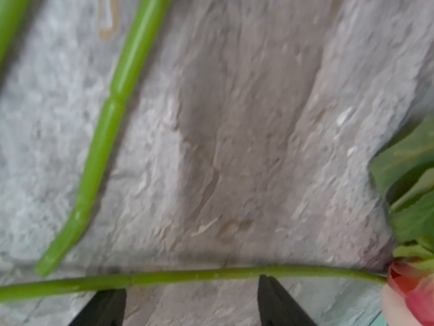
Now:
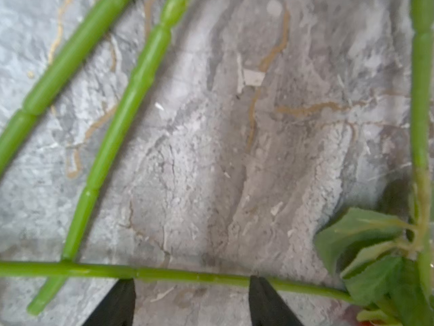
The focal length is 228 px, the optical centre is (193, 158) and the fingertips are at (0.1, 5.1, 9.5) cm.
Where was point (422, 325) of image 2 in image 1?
out of view
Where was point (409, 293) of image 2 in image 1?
out of view
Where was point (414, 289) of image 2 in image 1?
out of view
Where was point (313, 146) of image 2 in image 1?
[401, 27]
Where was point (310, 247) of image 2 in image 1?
[365, 172]
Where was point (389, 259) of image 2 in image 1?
out of view
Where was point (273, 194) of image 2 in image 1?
[344, 94]
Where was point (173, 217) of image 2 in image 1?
[229, 119]
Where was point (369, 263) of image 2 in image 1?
[425, 192]
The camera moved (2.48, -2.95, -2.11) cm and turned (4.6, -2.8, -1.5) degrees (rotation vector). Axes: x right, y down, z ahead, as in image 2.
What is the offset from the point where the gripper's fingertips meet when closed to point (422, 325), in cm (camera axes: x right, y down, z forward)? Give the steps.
Match in image 1: out of view, so can't triangulate
Estimated depth: about 12.8 cm
Right of the camera: about 12.9 cm
Down from the camera: about 8.8 cm
Offset = (right, down, depth) - fingertips = (12.9, 8.8, 12.8) - (0.1, 5.1, 9.5) = (12.8, 3.7, 3.3) cm
Between the fingers? no
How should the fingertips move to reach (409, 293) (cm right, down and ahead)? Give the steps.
Match in image 1: out of view, so can't triangulate
Estimated depth: about 13.0 cm
Right of the camera: about 12.4 cm
Down from the camera: about 7.2 cm
Offset = (right, down, depth) - fingertips = (12.4, 7.2, 13.0) - (0.1, 5.1, 9.5) = (12.3, 2.1, 3.5) cm
Between the fingers? no
